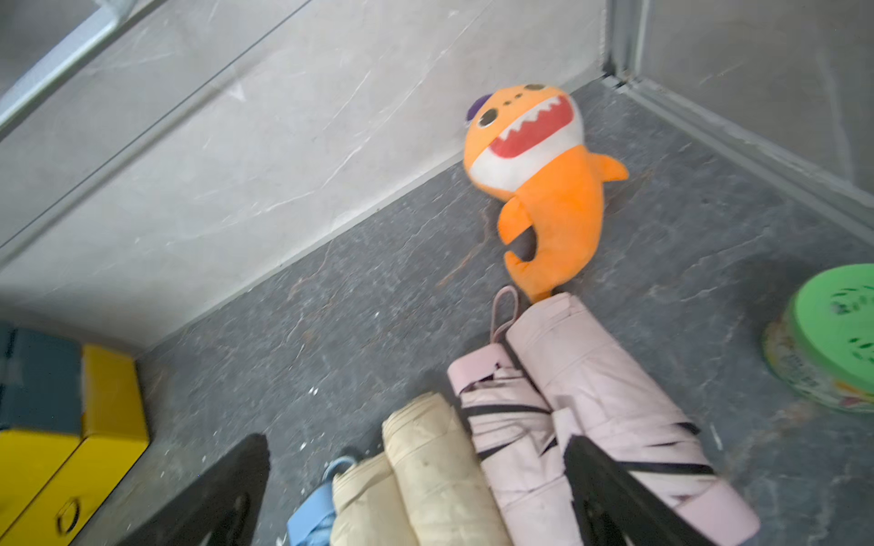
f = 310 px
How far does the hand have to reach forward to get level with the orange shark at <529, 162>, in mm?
~241 mm
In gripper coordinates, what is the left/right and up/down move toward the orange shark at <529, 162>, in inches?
3.7 in to the right, then 1.9 in up
